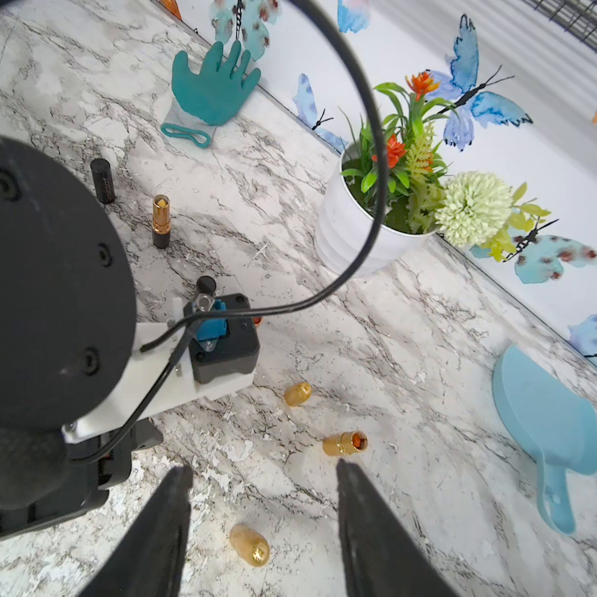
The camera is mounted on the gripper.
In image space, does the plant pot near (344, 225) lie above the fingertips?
Yes
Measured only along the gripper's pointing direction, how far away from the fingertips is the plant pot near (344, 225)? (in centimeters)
Around 28.4 centimeters
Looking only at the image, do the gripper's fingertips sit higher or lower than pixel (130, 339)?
Lower
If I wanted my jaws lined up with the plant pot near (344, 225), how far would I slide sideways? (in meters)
Right by 0.091 meters
